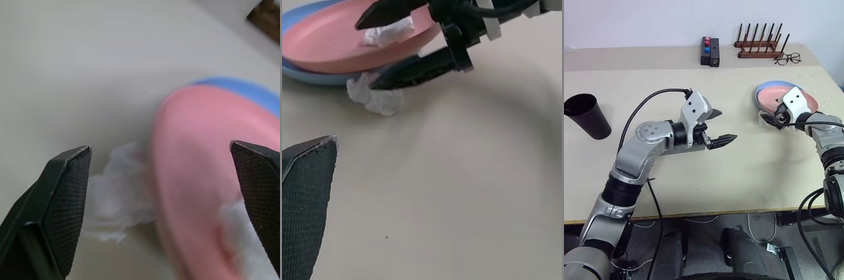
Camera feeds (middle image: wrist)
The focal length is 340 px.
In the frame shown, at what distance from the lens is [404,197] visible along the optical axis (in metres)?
0.246

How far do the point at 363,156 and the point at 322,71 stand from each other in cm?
10.1

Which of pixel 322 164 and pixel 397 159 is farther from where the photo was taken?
pixel 397 159

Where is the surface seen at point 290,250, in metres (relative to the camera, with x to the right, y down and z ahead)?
(-0.027, 0.023, 0.070)

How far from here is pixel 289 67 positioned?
344mm

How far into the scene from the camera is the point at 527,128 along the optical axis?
29.6 cm

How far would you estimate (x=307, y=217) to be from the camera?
80 mm

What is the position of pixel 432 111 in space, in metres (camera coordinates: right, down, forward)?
(0.010, -0.027, 0.315)

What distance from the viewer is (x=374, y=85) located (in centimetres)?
30.3

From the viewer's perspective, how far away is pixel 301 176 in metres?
0.078

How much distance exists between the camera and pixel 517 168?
0.262 metres

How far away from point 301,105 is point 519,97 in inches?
8.38

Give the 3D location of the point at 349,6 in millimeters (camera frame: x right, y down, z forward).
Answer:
(-99, -183, 449)

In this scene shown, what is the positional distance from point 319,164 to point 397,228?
0.146 metres

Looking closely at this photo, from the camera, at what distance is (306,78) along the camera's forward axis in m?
0.328

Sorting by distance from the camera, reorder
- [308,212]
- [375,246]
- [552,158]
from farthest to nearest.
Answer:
[552,158] → [375,246] → [308,212]

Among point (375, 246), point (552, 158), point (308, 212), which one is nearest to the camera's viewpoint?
point (308, 212)

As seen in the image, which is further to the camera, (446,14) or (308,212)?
(446,14)

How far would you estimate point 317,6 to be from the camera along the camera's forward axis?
450mm

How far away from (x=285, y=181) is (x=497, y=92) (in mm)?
290

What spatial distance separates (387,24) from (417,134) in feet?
0.380

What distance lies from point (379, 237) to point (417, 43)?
0.189m
